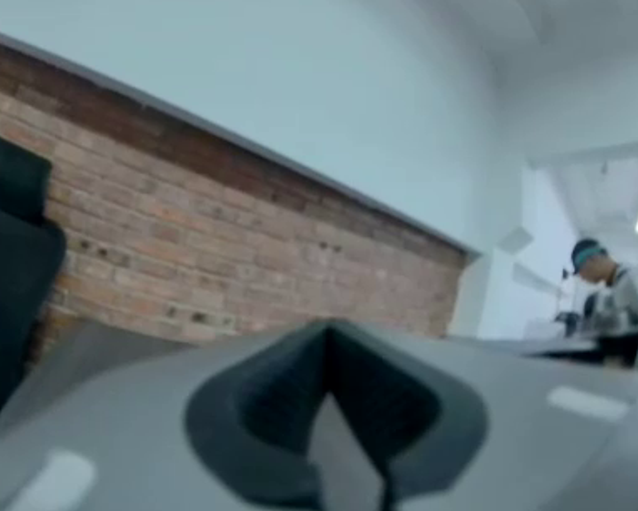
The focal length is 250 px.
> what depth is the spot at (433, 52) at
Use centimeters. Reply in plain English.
Roughly 102.2 cm from the viewpoint.
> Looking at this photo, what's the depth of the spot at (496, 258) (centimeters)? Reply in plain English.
Depth: 145.0 cm.
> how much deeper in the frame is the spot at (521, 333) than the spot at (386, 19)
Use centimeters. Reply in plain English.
By about 156.8 cm.
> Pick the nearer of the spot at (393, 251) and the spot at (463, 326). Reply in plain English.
Going with the spot at (393, 251).
